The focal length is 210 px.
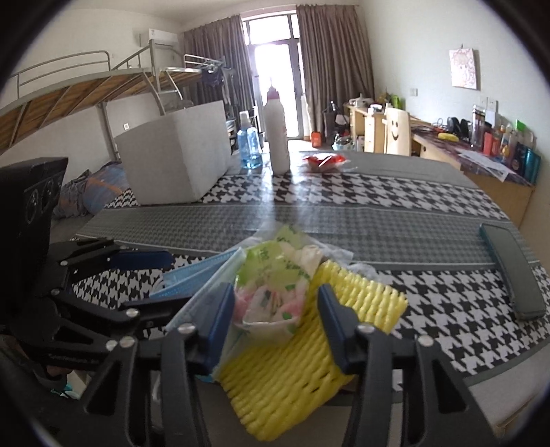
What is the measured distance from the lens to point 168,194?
34.7 centimetres

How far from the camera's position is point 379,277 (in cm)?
18.0

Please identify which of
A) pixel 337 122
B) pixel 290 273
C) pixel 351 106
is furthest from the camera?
pixel 337 122

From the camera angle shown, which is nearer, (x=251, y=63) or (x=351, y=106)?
(x=351, y=106)

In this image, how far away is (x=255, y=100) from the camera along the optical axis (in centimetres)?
327.2

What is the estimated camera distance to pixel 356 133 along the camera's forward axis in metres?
2.279

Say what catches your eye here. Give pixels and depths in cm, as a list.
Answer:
- green tissue pack [271, 289]: 11.3 cm

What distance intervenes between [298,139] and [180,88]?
2486 millimetres

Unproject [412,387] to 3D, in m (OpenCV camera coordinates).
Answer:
(0.048, 0.054, 0.047)

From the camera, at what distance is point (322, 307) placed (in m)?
0.098

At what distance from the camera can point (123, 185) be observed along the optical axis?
3.755ft

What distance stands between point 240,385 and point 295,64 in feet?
13.635

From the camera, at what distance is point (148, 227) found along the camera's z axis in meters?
0.304

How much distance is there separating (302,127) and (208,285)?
13.242 feet

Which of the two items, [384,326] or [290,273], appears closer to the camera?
[384,326]

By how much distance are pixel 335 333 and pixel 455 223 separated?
0.287 metres

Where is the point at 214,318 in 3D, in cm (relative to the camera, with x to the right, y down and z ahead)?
(-2.6, 3.6, 8.2)

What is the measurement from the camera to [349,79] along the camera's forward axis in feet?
8.929
